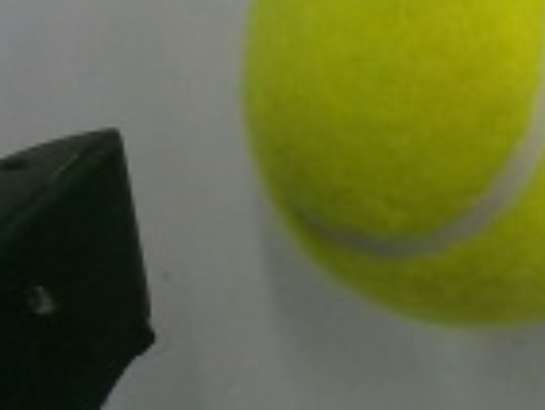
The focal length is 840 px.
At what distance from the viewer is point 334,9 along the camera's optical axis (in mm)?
95

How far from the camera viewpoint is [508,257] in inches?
3.67

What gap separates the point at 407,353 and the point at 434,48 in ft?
0.244

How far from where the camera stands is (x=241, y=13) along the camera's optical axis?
0.163 meters

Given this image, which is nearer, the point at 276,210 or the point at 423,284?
the point at 423,284

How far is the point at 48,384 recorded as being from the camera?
0.271 feet

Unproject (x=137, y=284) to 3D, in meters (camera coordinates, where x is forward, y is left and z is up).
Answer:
(0.097, 0.014, -0.008)

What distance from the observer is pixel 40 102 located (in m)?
0.173

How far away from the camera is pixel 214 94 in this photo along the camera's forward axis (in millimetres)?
163

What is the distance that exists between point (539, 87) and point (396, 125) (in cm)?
1.6

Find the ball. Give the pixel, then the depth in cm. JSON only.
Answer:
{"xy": [492, 71], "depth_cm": 8.6}

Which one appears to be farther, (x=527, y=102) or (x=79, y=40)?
(x=79, y=40)

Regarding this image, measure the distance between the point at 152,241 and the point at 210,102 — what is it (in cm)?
2.7

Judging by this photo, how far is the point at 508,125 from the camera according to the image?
8.6 cm

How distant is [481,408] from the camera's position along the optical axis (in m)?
0.144

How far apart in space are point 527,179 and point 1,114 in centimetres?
11.6

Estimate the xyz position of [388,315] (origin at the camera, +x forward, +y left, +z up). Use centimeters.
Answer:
(15.0, -2.1, -2.0)
